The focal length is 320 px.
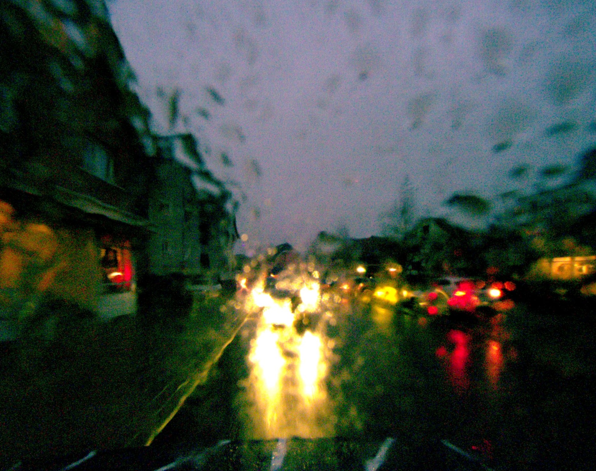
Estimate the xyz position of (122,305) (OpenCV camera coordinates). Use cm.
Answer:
(-657, 263, 1125)

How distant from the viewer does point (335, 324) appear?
1069cm

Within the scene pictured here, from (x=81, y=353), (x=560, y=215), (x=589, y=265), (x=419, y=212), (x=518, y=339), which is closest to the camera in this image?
(x=81, y=353)

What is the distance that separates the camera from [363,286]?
20.2 meters

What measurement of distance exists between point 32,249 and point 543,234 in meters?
39.0

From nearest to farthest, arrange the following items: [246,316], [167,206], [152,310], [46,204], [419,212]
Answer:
[46,204], [246,316], [152,310], [419,212], [167,206]

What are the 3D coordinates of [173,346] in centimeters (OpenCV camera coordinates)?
(-305, 268, 727)

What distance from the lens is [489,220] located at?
52057 millimetres

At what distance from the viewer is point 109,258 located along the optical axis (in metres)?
10.8

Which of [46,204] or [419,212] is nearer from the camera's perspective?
[46,204]

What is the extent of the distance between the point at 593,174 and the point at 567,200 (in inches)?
116

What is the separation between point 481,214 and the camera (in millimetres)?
16461

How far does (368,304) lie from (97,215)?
578 inches

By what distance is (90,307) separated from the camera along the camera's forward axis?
366 inches

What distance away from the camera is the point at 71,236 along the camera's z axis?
31.1ft

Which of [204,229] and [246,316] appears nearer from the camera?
[246,316]

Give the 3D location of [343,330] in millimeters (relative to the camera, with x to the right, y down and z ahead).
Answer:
(1348, 2907, 9373)

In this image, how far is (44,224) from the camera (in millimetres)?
7945

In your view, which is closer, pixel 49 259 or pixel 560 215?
pixel 49 259

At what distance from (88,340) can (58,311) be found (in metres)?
2.17

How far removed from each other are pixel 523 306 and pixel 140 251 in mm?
20045

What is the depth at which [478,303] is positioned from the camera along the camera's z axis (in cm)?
1071

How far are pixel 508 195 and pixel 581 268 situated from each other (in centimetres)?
1023
